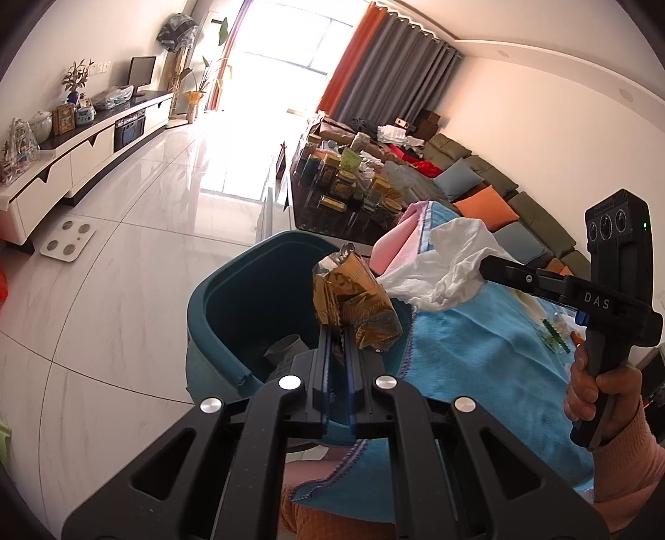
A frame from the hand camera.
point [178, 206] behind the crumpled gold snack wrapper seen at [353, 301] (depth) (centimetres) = 108
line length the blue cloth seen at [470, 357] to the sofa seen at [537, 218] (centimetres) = 204
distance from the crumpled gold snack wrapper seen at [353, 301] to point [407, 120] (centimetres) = 388
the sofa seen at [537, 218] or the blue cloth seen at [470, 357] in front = blue cloth
